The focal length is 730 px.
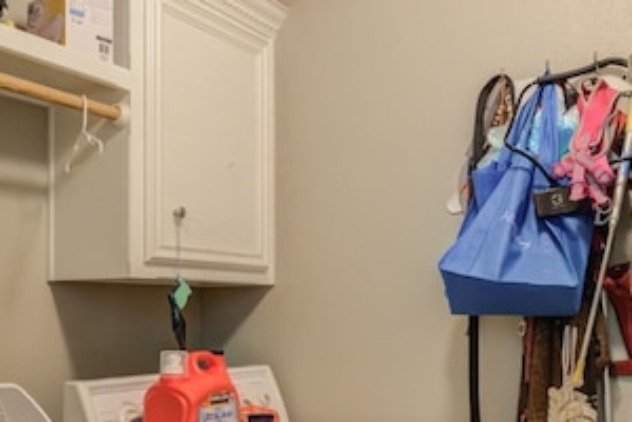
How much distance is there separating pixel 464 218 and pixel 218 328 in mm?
963

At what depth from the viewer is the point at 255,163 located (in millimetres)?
2198

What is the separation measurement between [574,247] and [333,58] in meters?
0.99

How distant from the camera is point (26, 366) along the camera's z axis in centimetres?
184

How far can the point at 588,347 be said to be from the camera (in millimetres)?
1633

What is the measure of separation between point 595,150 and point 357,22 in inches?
35.0

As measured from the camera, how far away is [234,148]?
2.12 m

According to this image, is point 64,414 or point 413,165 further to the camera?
point 413,165

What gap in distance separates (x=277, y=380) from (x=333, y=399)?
0.68 ft

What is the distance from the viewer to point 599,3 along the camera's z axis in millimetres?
1843

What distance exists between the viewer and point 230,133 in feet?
6.91

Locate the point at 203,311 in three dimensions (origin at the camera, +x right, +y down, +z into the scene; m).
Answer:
(-0.38, 0.34, 2.42)

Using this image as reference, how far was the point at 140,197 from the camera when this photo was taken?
5.86 ft

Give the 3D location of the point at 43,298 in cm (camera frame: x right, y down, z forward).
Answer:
(-71, 23, 190)

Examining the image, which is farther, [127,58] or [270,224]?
[270,224]

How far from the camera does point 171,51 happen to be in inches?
75.4

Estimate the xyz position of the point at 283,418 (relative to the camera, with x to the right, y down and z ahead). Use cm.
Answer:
(-10, 62, 212)

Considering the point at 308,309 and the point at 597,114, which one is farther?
the point at 308,309

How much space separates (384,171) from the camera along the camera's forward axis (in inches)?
82.9

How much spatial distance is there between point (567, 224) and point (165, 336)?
1278mm

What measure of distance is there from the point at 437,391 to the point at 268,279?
62 cm
